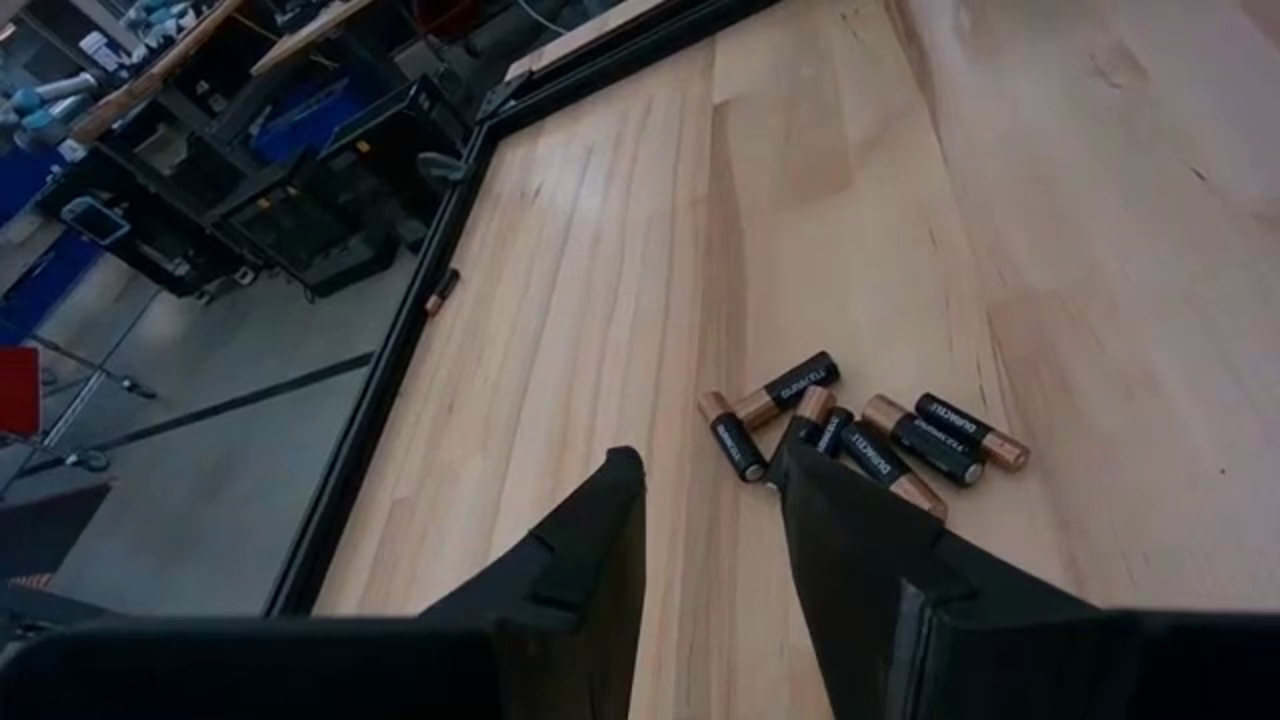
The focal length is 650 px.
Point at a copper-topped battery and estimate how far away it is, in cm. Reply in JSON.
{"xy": [775, 399], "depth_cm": 29.2}
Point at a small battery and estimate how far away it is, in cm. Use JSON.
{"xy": [735, 441], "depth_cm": 28.7}
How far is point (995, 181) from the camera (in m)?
0.314
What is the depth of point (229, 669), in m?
0.036
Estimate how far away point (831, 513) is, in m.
0.080
